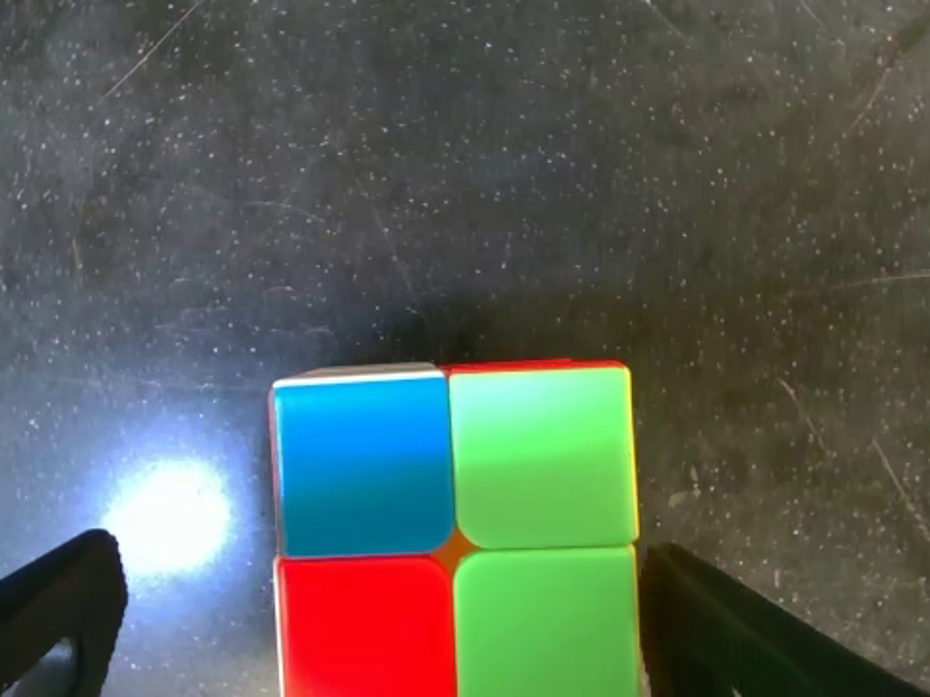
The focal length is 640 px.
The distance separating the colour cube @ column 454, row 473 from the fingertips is 2.2 centimeters.
